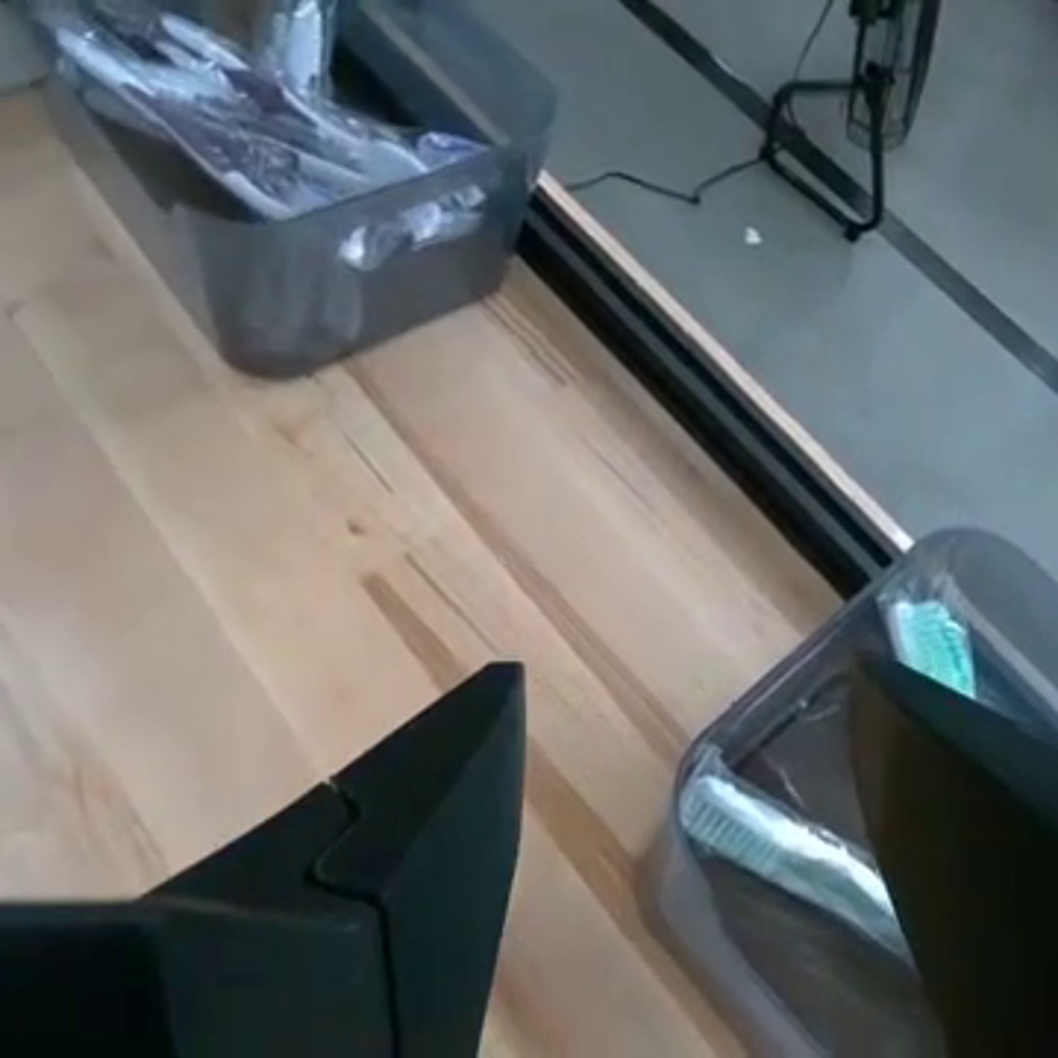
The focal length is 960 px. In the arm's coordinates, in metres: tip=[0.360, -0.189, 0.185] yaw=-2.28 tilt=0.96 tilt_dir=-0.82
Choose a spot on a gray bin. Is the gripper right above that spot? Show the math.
Gray bin: pixel (289, 310)
Where the gripper would land: (549, 976)
Error right in the picture ≈ -0.101 m
Error up in the picture ≈ 0.198 m
Picture right, in the arm's axes = (cos(yaw), sin(yaw)) = (cos(-2.28), sin(-2.28)) = (-0.651, -0.759)
Picture up, in the arm's axes = (-sin(yaw), cos(yaw)) = (0.759, -0.651)
Move = error right × picture right + error up × picture up = -0.101 × (-0.651, -0.759) + 0.198 × (0.759, -0.651) = (0.216, -0.052) m
Target = tip + move = (0.360, -0.189) + (0.216, -0.052) = (0.576, -0.241) m
Distance to move = √(0.216² + (-0.052)²) = 0.222 m
Lined up (within 0.02 m)? 0.222 ≥ 0.02, so no
